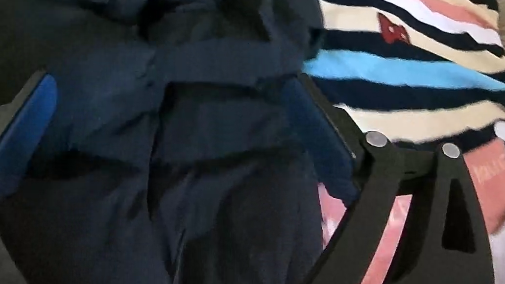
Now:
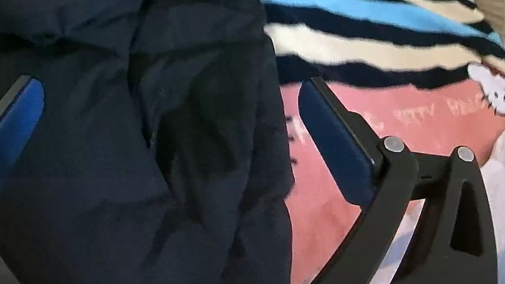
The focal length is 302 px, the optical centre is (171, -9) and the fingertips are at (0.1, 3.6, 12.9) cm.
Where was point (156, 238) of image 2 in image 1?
out of view
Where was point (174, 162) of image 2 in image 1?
out of view
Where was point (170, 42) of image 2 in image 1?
[197, 152]
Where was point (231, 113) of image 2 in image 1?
[266, 240]
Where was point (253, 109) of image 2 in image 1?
[291, 235]
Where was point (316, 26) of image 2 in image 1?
[356, 102]
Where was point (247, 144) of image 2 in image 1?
[280, 276]
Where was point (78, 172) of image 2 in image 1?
out of view
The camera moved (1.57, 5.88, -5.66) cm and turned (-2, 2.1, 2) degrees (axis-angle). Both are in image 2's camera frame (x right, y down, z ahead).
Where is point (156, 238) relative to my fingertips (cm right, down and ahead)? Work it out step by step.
Same point in image 1: out of view, so can't triangulate
Depth by eye: about 11.6 cm
Right of the camera: about -0.7 cm
Down from the camera: about 12.7 cm
Offset = (right, down, depth) - fingertips = (-0.7, 12.7, 11.6) - (0.1, 3.6, 12.9) = (-0.8, 9.1, -1.3) cm
Between the fingers? no
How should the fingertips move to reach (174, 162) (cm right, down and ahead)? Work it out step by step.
Same point in image 1: out of view, so can't triangulate
Depth by eye: about 15.9 cm
Right of the camera: about 0.2 cm
Down from the camera: about 10.2 cm
Offset = (right, down, depth) - fingertips = (0.2, 10.2, 15.9) - (0.1, 3.6, 12.9) = (0.1, 6.6, 3.0) cm
Between the fingers? no
